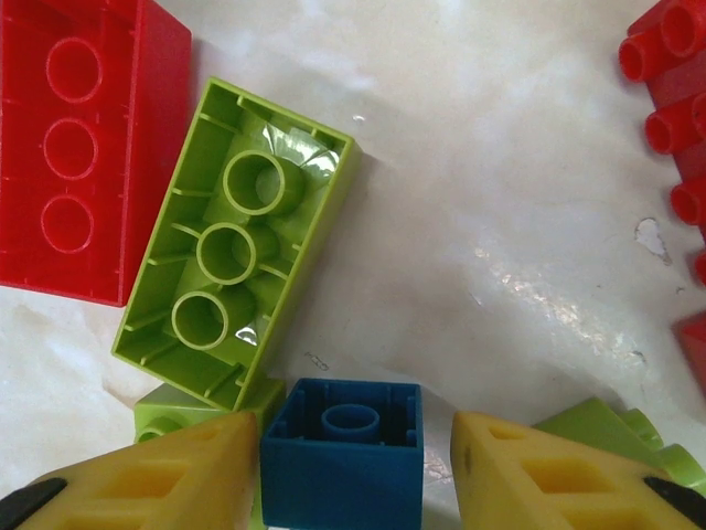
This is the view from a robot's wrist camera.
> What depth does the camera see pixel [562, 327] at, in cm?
10.4 centimetres.
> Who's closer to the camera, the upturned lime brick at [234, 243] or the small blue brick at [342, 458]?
The small blue brick.
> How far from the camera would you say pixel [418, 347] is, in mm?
109 millimetres.
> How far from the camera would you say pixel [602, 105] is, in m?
0.096 metres.
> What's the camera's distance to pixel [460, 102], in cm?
10.0 centimetres.
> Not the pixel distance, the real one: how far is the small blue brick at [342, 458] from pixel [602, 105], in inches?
3.7 inches.
